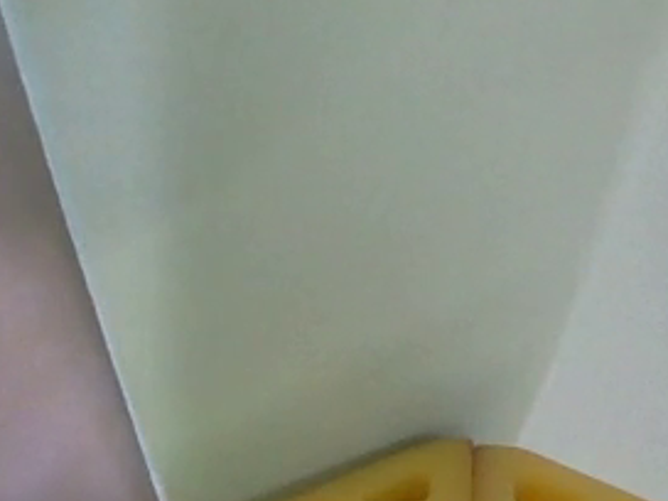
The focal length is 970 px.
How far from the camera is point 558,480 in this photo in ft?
0.27

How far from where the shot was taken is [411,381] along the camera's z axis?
0.300 ft

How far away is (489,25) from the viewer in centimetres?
8.7

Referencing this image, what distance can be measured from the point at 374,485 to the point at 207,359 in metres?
0.02

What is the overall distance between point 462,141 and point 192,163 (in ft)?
0.09

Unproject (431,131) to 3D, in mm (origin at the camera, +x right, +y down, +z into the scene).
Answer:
(9, -11, 86)

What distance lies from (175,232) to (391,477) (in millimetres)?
29

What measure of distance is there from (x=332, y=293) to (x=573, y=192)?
0.097ft

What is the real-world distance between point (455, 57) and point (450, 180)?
11 millimetres

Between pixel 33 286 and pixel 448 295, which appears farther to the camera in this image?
pixel 448 295

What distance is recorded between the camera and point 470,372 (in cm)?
9.5

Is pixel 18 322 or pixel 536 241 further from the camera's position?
pixel 536 241

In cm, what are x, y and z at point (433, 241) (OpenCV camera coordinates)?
(0.9, -0.1, 8.9)

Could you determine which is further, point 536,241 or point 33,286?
point 536,241

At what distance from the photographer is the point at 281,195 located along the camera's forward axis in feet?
0.26

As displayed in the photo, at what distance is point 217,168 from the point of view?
7.6 cm

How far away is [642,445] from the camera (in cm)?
11.4

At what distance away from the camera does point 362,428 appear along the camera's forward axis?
9.0 cm

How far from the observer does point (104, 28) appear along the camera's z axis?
0.07m

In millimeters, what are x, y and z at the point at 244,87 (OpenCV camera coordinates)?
(-7, -13, 75)
